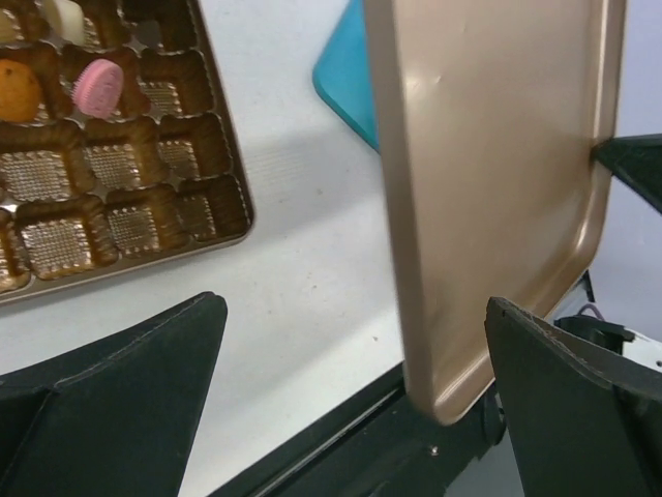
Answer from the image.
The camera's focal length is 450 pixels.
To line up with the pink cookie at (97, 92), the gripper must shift left.
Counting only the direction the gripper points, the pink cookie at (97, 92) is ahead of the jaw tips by 16.1 cm.
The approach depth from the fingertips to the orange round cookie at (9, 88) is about 14.0 cm.
